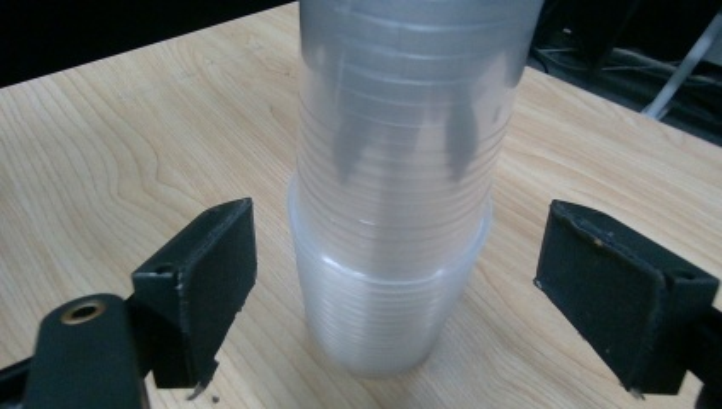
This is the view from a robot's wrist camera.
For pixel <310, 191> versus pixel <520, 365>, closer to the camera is pixel <310, 191>.
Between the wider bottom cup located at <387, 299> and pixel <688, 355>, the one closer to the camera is pixel <688, 355>.
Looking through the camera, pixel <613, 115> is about 34 centimetres away.
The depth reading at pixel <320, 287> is 13 centimetres.
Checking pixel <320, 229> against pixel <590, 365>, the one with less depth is pixel <320, 229>.
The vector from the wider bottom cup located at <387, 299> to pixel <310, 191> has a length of 4 centimetres.
